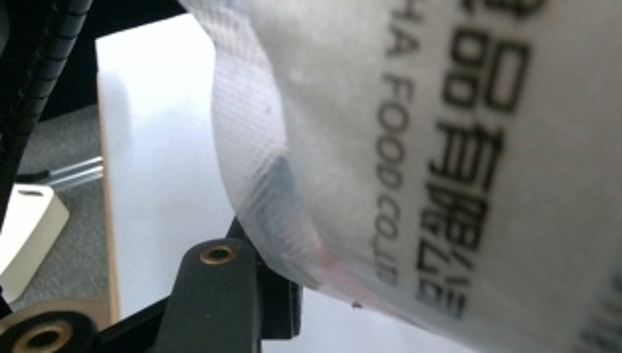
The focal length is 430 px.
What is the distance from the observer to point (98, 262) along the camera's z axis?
104.3 centimetres

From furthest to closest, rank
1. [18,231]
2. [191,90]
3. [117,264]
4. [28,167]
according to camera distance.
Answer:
[28,167] > [18,231] > [191,90] > [117,264]

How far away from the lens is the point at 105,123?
11.68 inches

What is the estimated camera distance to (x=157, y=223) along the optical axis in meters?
0.24

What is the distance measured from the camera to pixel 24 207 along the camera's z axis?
107.2 centimetres

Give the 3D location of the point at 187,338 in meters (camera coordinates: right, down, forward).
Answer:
(-0.018, 0.023, 0.064)

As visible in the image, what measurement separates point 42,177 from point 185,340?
1360 millimetres

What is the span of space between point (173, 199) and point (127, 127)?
78 millimetres

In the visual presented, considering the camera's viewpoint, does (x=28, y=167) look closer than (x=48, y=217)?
No

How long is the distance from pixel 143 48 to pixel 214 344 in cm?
33.6

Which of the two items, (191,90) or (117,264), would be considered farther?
(191,90)

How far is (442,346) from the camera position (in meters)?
0.18

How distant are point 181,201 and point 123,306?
6.2 centimetres

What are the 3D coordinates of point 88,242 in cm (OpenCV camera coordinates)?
(-54.3, 16.2, 108.1)

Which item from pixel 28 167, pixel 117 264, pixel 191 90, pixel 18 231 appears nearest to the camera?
pixel 117 264

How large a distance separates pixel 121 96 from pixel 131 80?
0.02 metres

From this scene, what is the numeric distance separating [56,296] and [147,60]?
34.31 inches

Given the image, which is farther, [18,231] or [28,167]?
[28,167]

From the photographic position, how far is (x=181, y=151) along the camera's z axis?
10.63 inches

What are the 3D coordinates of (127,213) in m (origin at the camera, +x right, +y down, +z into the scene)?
(-0.101, 0.020, 0.244)

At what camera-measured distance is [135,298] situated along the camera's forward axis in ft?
0.69

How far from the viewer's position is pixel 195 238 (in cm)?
22.7

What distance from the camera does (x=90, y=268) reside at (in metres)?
1.03
